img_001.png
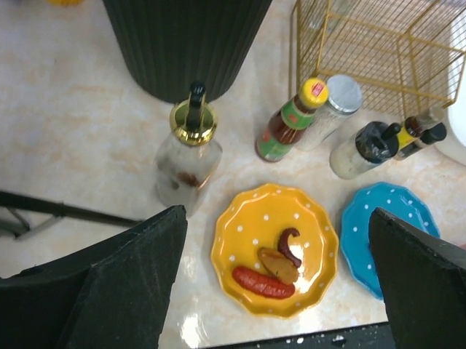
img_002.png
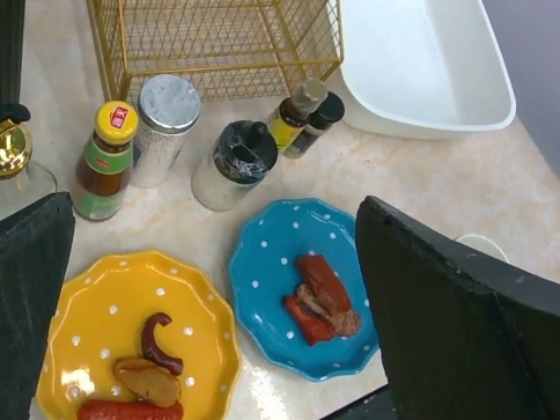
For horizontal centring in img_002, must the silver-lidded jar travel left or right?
Right.
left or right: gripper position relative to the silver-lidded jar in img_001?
Left.
